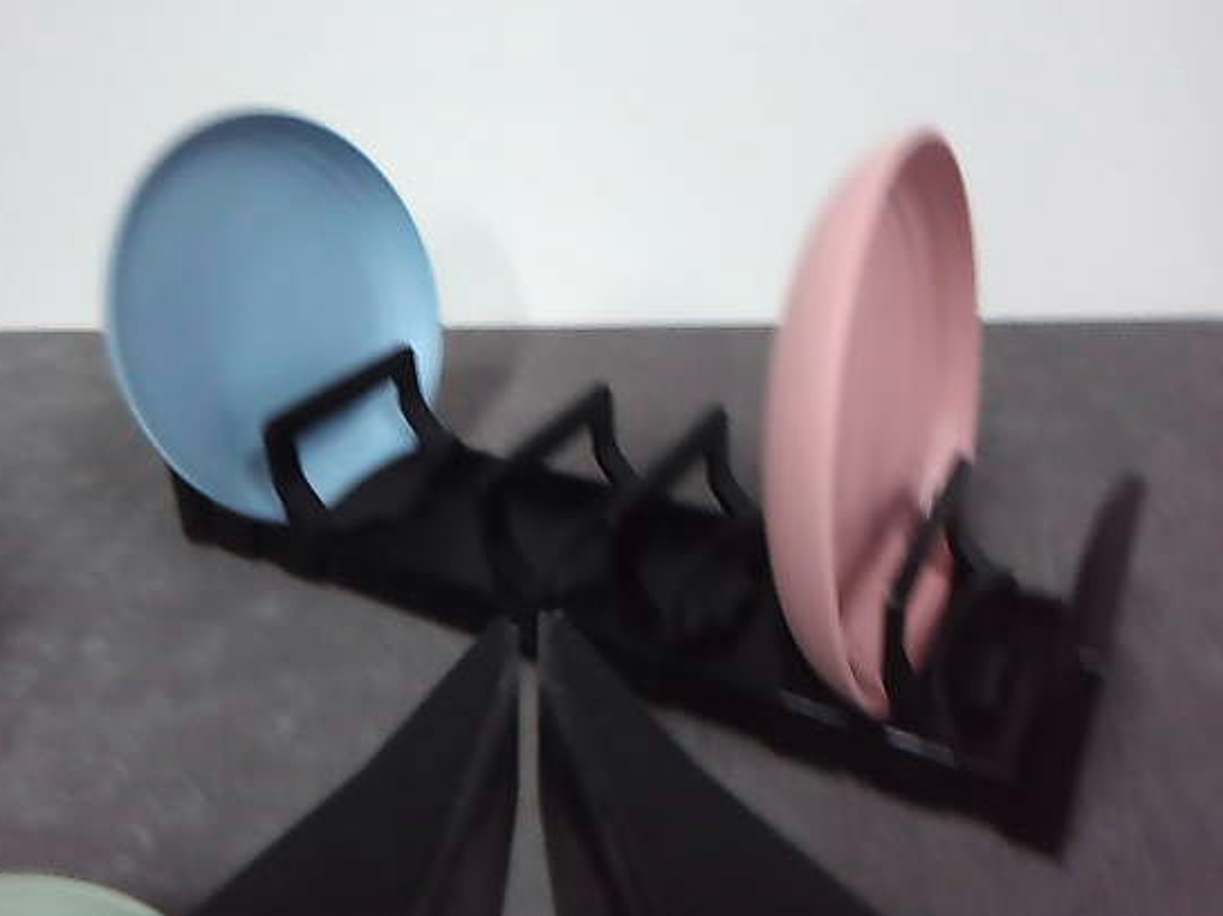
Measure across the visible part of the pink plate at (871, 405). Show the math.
True size ≈ 16.9 cm
Opposite edges: (843, 693), (899, 139)
Apparent size = √((899 - 843)² + (693 - 139)²) = 557 px
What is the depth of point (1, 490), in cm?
57.2
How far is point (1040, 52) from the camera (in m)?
0.639
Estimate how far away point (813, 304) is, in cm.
28.1
